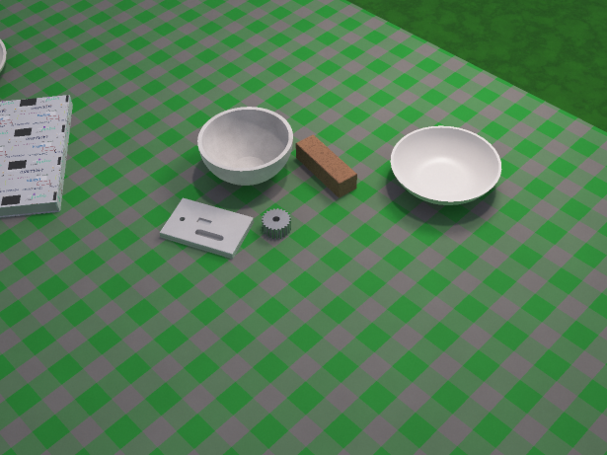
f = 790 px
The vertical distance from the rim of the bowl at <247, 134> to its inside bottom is 52 millimeters.
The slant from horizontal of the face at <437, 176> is 0 deg.
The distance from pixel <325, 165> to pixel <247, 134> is 116 millimeters.
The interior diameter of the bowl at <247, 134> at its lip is 105 millimeters.
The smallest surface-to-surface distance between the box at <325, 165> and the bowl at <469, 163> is 41 millimeters.
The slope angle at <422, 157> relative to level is 34 deg.
